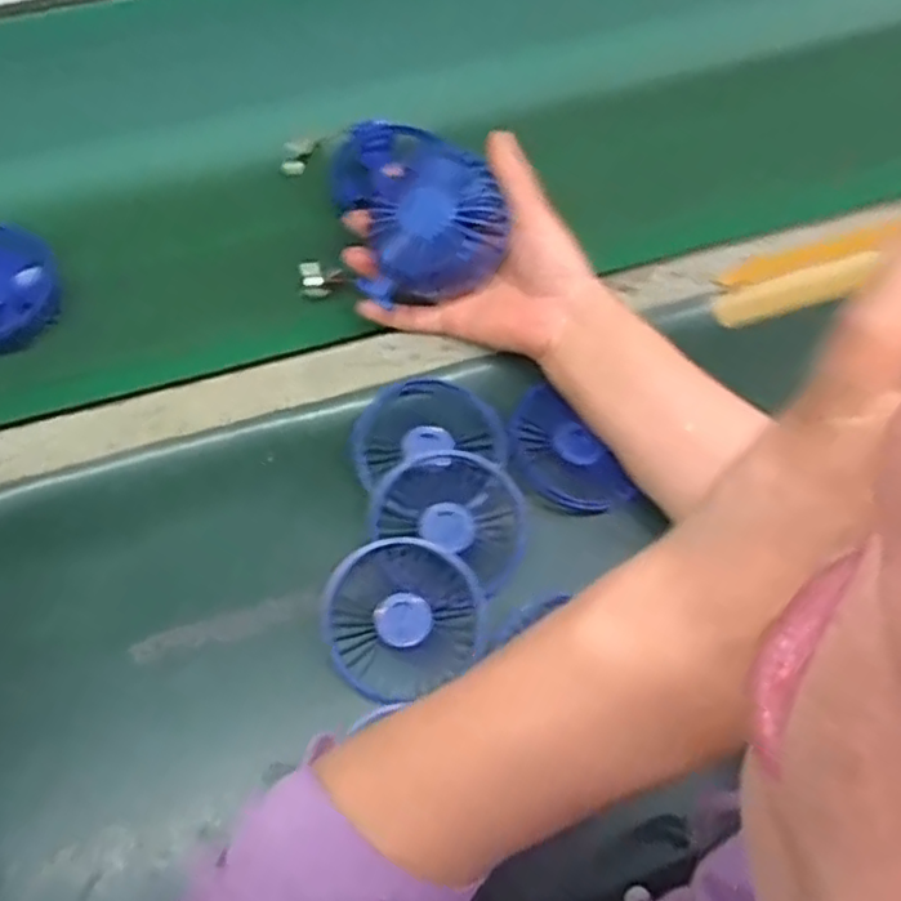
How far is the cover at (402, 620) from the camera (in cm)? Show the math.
Opposite edges: (402, 536), (402, 703)
Actual size ≈ 9.4 cm
Size in the image = 703 − 536 = 167 px
Focal length ≈ 800 px
Depth = focal length × actual size ÷ size in the image = 800 × 9.4 ÷ 167 = 45.0 cm
